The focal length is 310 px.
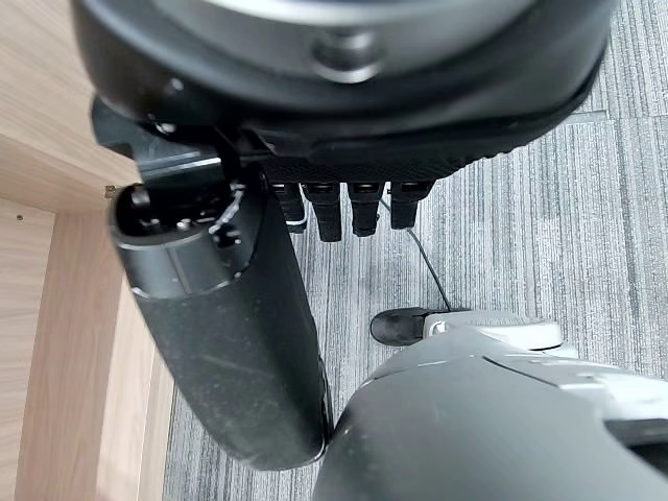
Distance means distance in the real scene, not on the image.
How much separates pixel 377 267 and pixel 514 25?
1.849 feet

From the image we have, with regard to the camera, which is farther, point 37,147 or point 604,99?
point 604,99

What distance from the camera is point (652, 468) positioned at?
63mm

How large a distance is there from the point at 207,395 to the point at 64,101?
15.45 inches

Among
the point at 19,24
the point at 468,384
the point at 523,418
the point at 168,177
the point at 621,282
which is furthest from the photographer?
the point at 621,282

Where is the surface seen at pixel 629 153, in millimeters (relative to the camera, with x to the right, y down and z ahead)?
(500, -179, 534)

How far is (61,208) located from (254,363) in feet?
2.183

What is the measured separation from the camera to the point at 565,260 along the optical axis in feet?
1.753

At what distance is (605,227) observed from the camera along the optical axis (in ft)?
1.731

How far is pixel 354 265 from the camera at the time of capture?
0.609 metres

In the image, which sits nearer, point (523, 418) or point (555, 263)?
point (523, 418)

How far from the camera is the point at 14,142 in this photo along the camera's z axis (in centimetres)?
35.8

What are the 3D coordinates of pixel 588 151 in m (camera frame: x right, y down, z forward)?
(0.441, -0.187, 0.550)

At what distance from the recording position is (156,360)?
0.585m

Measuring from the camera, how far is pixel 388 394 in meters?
0.103

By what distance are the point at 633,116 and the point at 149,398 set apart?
3.213 feet

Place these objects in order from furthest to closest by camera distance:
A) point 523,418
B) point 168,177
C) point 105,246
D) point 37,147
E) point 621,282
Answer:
1. point 105,246
2. point 621,282
3. point 37,147
4. point 523,418
5. point 168,177

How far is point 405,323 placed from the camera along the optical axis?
1.855 feet

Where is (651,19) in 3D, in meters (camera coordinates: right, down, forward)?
(0.570, -0.431, 0.549)

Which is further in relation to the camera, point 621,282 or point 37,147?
point 621,282

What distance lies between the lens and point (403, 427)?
0.085m

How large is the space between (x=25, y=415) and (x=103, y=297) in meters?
0.296

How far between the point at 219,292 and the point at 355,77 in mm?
41
